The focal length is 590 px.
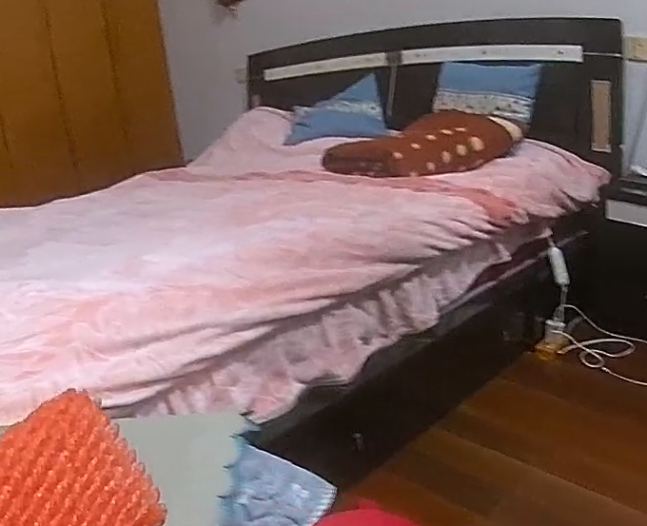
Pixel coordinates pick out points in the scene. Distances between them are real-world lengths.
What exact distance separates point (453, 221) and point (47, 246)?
37.43 inches

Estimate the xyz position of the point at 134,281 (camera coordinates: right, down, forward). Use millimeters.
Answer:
(-308, 20, 933)

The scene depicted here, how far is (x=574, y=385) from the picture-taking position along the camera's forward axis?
1.45 meters

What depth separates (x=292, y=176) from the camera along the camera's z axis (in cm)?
182.2

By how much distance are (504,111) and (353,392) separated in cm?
131.5

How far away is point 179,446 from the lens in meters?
0.49

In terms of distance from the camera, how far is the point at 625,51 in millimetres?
1810

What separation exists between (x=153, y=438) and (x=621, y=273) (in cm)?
160.4

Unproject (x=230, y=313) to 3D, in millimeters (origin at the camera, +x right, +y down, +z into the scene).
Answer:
(-146, 78, 920)

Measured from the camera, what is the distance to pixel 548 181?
5.505 feet

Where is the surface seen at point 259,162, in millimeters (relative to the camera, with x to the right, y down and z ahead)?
(-252, -416, 2349)

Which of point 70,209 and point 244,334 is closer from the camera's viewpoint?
point 244,334

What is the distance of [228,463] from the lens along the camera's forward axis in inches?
18.55

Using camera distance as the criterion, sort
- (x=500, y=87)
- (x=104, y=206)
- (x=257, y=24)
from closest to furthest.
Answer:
1. (x=104, y=206)
2. (x=500, y=87)
3. (x=257, y=24)

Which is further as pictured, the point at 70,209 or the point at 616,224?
the point at 70,209

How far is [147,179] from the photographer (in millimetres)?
2320

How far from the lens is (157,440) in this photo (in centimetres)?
50.0

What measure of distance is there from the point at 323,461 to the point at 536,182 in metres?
1.05

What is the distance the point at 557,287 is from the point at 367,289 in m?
0.80

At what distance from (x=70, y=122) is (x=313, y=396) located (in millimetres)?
2984

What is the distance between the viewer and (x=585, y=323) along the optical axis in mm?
1776

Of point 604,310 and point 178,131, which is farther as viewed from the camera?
point 178,131

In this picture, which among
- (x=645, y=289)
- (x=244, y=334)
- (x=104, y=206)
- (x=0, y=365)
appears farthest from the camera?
(x=104, y=206)
